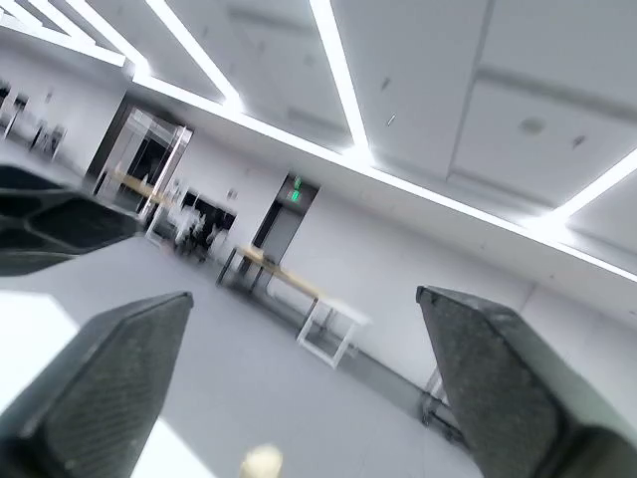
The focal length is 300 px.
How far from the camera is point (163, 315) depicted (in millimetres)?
80

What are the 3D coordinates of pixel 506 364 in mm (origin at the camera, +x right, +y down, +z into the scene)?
(38, 20, 60)

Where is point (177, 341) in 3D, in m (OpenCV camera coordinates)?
(-0.041, 0.023, 0.091)

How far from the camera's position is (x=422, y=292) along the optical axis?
0.103 m

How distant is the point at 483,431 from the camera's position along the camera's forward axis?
0.066m

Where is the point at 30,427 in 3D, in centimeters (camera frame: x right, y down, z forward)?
(-4.3, 2.5, 4.4)

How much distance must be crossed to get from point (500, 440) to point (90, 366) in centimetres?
8.1

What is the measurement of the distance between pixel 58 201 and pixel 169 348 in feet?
0.358

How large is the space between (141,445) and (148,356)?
2.1cm

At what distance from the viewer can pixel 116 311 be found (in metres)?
0.070

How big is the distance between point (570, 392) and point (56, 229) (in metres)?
0.191

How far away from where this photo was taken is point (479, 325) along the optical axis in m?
0.068

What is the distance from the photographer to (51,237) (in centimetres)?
13.9

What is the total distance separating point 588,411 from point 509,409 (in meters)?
0.014

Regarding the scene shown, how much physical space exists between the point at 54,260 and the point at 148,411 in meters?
0.120

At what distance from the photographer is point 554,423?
0.049 metres

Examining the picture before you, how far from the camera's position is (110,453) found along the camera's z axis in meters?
0.060

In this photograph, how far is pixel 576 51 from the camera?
157.9cm
